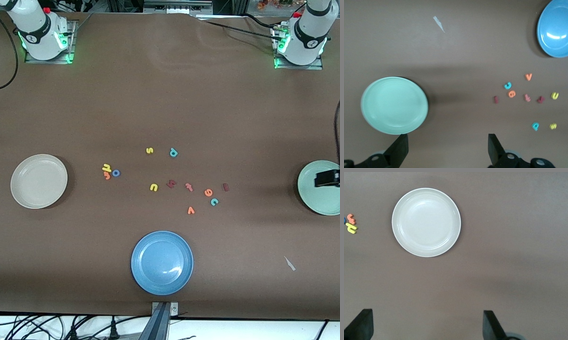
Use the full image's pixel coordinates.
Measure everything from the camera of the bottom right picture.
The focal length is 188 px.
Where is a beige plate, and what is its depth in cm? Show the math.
Pixel: (426, 222)
Edges: (391, 222), (461, 222)
Span in pixels = 461 - 391 = 70 px
Physical span ≈ 20.0 cm
Distance from the camera = focal length · physical span / span in pixels = 188 · 20.0 / 70 = 53.7 cm
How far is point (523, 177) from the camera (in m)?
0.522
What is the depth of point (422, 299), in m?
0.617
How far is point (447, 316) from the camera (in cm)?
62.6
